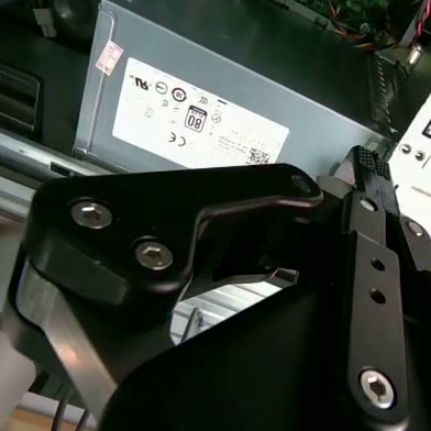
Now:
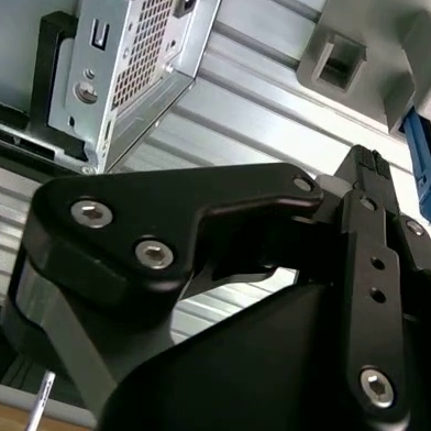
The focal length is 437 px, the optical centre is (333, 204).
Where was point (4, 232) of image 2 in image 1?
hidden
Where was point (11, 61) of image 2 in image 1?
hidden
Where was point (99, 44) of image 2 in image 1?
hidden
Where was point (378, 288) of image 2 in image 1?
on the gripper
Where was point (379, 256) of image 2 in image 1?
on the gripper
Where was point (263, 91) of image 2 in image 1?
hidden
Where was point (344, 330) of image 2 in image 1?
on the gripper
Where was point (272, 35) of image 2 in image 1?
hidden
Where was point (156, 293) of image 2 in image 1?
on the gripper
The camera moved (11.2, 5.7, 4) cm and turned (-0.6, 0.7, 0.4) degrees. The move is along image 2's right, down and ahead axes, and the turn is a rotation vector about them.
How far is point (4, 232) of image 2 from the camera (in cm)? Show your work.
In image 1: hidden, so can't triangulate
Depth ≈ 44.8 cm
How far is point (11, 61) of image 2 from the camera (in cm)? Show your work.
In image 1: hidden, so can't triangulate
Depth ≈ 18.6 cm
